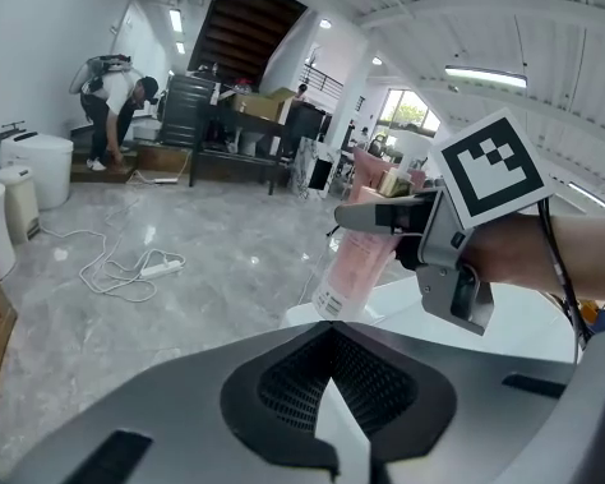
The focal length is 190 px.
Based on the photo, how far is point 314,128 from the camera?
2742 millimetres

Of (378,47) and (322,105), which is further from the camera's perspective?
(322,105)

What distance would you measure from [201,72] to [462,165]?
12.006 feet

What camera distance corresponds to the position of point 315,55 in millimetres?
6354

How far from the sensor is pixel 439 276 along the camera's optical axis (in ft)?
0.449

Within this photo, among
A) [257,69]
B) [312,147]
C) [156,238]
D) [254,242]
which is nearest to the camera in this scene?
[156,238]

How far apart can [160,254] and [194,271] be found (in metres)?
0.249

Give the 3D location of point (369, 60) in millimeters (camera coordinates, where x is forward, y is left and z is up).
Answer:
(2150, -972, 2850)

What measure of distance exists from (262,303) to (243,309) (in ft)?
0.347

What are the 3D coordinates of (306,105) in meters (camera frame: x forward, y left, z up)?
(2.502, -0.019, 2.057)

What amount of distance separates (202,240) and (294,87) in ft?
8.249

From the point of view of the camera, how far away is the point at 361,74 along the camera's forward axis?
227.4 cm

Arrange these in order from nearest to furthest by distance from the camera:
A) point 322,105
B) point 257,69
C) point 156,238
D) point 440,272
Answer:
point 440,272
point 156,238
point 257,69
point 322,105

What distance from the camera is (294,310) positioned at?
0.951ft

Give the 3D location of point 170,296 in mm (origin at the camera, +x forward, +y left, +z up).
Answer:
(837, 630, -267)

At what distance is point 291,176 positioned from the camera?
2764mm

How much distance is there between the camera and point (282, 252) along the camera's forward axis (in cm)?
142.4

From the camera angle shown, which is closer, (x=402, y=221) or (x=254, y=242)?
(x=402, y=221)

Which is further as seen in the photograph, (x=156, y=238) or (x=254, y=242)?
(x=254, y=242)

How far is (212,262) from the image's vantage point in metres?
1.121

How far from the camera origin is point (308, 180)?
2513 millimetres

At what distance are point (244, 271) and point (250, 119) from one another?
161.5 cm

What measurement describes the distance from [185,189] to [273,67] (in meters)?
2.980
